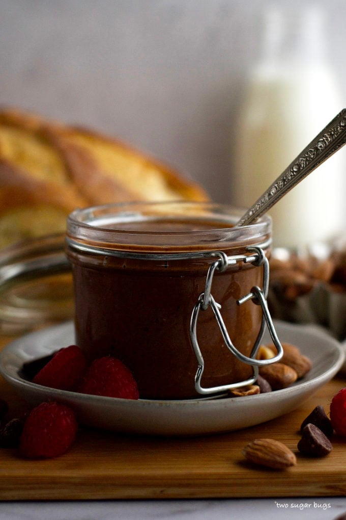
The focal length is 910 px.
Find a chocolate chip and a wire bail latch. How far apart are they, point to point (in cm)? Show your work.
Chocolate chip: at (319, 421), depth ~ 37.4 cm
Wire bail latch: at (215, 308), depth ~ 37.0 cm
Offset across the image ~ 6.3 cm
Depth offset = 37.4 - 37.0 = 0.4 cm
Total distance = sqrt(offset across the image**2 + depth offset**2) = sqrt(6.3**2 + 0.4**2) = 6.3 cm
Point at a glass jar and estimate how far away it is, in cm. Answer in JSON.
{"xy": [172, 292], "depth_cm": 37.8}
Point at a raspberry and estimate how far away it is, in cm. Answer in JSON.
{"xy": [109, 380], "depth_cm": 37.0}
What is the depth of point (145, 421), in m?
0.36
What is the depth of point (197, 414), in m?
0.36
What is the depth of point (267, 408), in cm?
37.1
